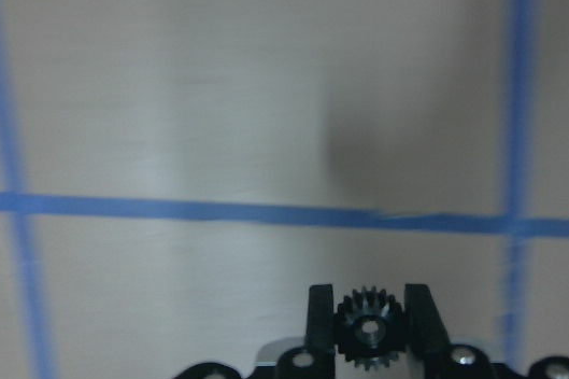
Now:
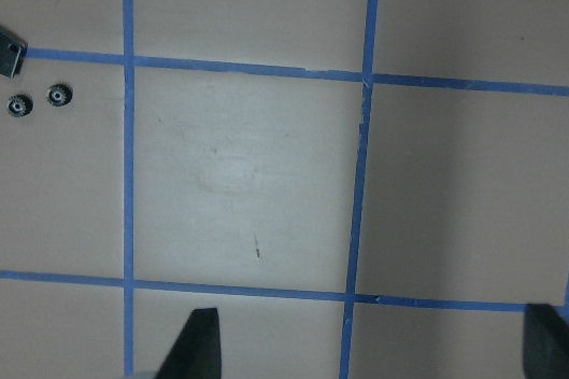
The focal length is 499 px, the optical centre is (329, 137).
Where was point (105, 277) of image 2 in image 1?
out of view
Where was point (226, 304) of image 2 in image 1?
out of view
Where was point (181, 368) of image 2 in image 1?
on the gripper
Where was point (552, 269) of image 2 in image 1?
out of view
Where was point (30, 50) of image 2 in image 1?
out of view
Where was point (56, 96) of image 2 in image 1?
out of view
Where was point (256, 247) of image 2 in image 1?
out of view
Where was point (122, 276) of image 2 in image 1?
out of view
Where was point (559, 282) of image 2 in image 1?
out of view
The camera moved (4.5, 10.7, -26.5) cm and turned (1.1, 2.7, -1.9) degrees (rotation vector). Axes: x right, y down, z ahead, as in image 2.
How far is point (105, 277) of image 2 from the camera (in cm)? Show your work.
In image 1: out of view, so can't triangulate
Depth ≈ 54.2 cm
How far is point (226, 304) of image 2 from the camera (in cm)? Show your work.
In image 1: out of view, so can't triangulate
Depth ≈ 54.8 cm
